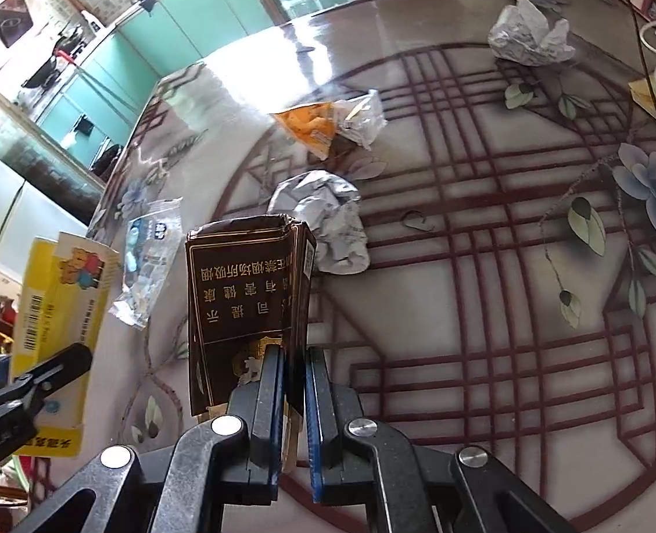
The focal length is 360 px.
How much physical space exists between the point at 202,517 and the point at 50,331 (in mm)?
187

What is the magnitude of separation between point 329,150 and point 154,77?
2796 millimetres

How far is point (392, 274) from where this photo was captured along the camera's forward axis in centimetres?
22.8

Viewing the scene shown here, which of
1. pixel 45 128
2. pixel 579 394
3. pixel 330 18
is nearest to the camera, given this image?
pixel 579 394

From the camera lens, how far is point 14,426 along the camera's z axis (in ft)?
0.327

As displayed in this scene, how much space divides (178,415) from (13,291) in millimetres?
1837

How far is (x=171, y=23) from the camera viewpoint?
1.976 metres

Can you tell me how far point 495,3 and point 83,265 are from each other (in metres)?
0.525

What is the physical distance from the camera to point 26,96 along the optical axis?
1.625m

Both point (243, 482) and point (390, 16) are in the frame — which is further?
point (390, 16)

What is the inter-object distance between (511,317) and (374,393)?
91mm

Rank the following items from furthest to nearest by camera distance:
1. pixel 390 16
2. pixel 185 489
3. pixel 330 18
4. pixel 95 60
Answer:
1. pixel 95 60
2. pixel 330 18
3. pixel 390 16
4. pixel 185 489

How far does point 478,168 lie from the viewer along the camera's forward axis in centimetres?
24.0

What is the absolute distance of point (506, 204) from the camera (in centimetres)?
21.9

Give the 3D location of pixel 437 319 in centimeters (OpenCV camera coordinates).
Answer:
(6.5, 3.1, 20.4)

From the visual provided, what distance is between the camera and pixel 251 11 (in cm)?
200.3

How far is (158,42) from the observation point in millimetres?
2103

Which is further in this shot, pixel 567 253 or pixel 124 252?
pixel 124 252

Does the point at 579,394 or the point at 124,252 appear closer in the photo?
the point at 579,394

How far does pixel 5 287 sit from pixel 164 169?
1.685 metres

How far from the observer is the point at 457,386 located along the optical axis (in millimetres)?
182

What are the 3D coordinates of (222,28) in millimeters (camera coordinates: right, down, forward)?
(-716, -1722, 2097)

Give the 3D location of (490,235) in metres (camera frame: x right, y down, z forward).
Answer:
(0.105, -0.020, 0.215)
